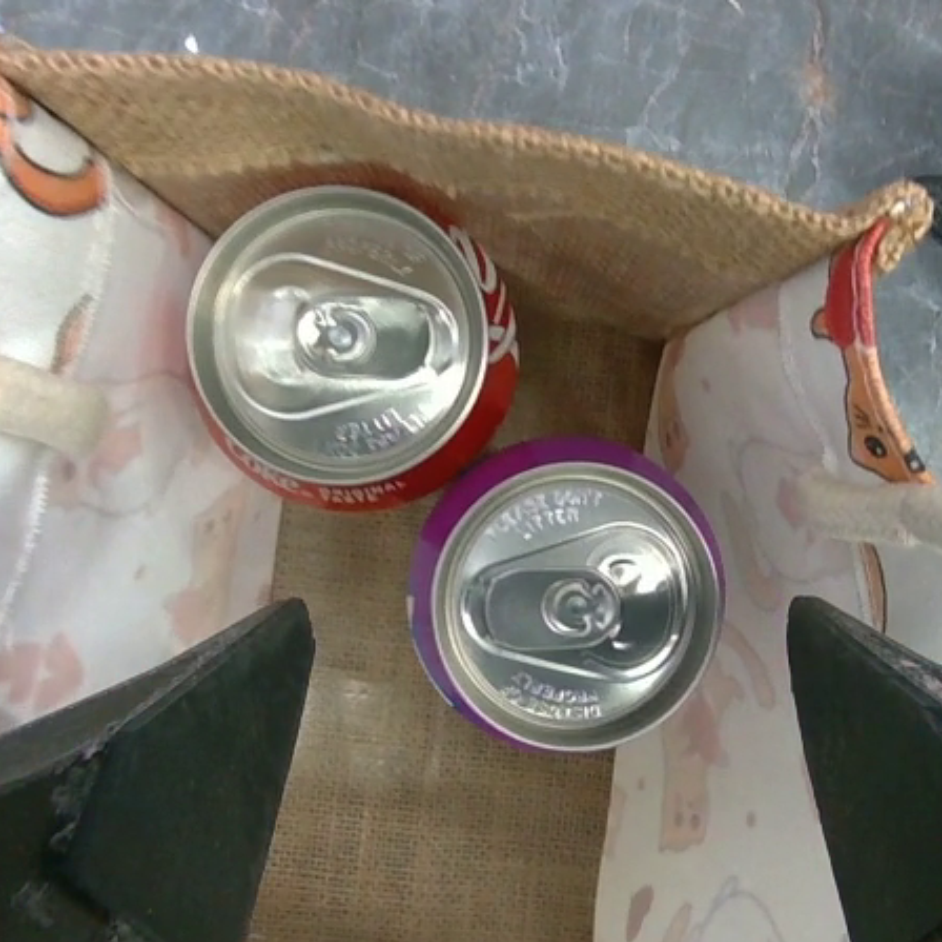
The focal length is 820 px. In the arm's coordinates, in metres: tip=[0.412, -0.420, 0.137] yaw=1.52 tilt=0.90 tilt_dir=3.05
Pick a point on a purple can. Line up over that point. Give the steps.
Purple can: pixel (564, 602)
Going straight down, the gripper lands at: (543, 606)
Error right in the picture ≈ 0.004 m
Error up in the picture ≈ 0.000 m
Picture right, in the arm's axes = (cos(yaw), sin(yaw)) = (cos(1.52), sin(1.52)) = (0.051, 0.999)
Picture up, in the arm's axes = (-sin(yaw), cos(yaw)) = (-0.999, 0.051)
Move = error right × picture right + error up × picture up = 0.004 × (0.051, 0.999) + 0.000 × (-0.999, 0.051) = (0.000, 0.004) m
Goal = tip + move = (0.412, -0.420) + (0.000, 0.004) = (0.412, -0.416) m
Length of the move = √(0.000² + 0.004²) = 0.004 m
Lined up to begin with (within 0.02 m)? 0.004 < 0.02, so yes
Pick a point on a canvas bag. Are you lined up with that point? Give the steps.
Canvas bag: pixel (503, 192)
Going straight down, the gripper lands at: (543, 606)
Error right in the picture ≈ -0.007 m
Error up in the picture ≈ 0.069 m
Picture right, in the arm's axes = (cos(yaw), sin(yaw)) = (cos(1.52), sin(1.52)) = (0.051, 0.999)
Picture up, in the arm's axes = (-sin(yaw), cos(yaw)) = (-0.999, 0.051)
Move = error right × picture right + error up × picture up = -0.007 × (0.051, 0.999) + 0.069 × (-0.999, 0.051) = (-0.069, -0.003) m
Goal = tip + move = (0.412, -0.420) + (-0.069, -0.003) = (0.343, -0.423) m
Length of the move = √((-0.069)² + (-0.003)²) = 0.069 m
Lined up (within 0.02 m)? 0.069 ≥ 0.02, so no
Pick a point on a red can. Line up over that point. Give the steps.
Red can: pixel (345, 350)
Going straight down, the gripper lands at: (543, 606)
Error right in the picture ≈ -0.035 m
Error up in the picture ≈ 0.046 m
Picture right, in the arm's axes = (cos(yaw), sin(yaw)) = (cos(1.52), sin(1.52)) = (0.051, 0.999)
Picture up, in the arm's axes = (-sin(yaw), cos(yaw)) = (-0.999, 0.051)
Move = error right × picture right + error up × picture up = -0.035 × (0.051, 0.999) + 0.046 × (-0.999, 0.051) = (-0.048, -0.033) m
Goal = tip + move = (0.412, -0.420) + (-0.048, -0.033) = (0.364, -0.453) m
Length of the move = √((-0.048)² + (-0.033)²) = 0.058 m
Lined up to begin with (within 0.02 m)? 0.058 ≥ 0.02, so no
